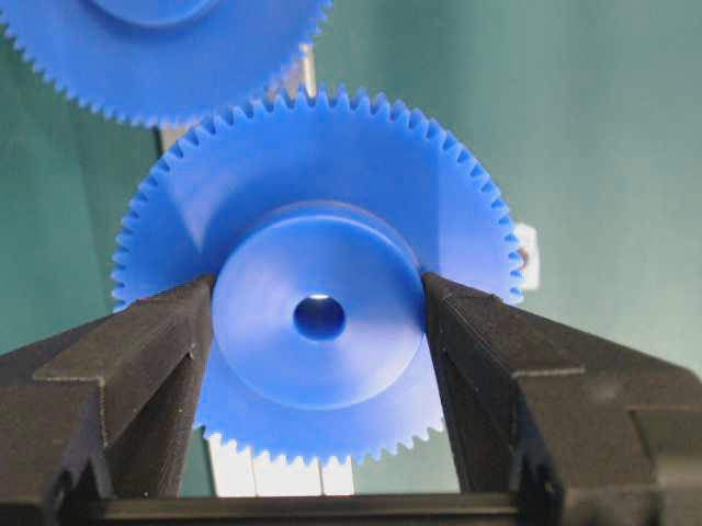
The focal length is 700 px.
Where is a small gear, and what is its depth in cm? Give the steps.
Pixel: (337, 350)
Edges: (218, 114), (429, 426)
Size in pixels = sqrt((429 - 218)^2 + (426 - 114)^2) = 377 px
True size ≈ 9.4 cm
Distance = focal length * true size / size in pixels = 700 * 9.4 / 377 = 17.5 cm
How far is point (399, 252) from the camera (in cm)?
15.3
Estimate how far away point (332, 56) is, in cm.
29.2
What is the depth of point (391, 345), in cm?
16.1
